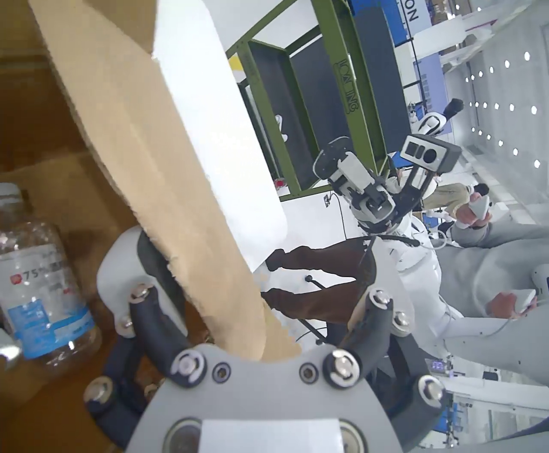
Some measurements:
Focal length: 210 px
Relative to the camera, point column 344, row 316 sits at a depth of 86.2 cm.
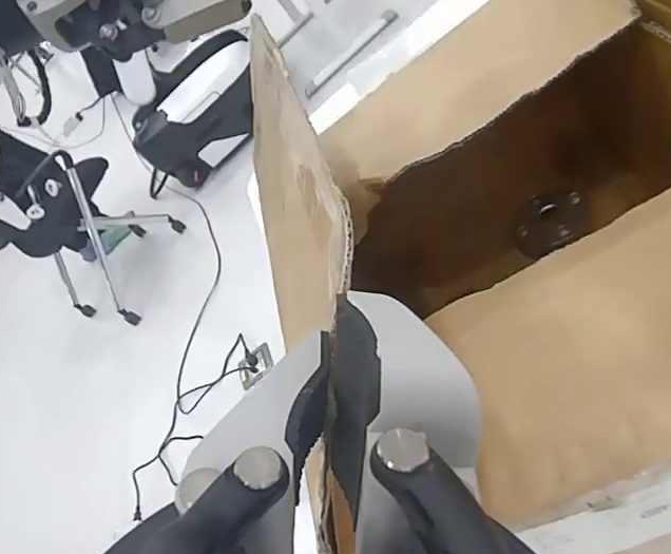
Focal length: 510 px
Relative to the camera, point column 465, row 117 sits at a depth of 27.8 cm.
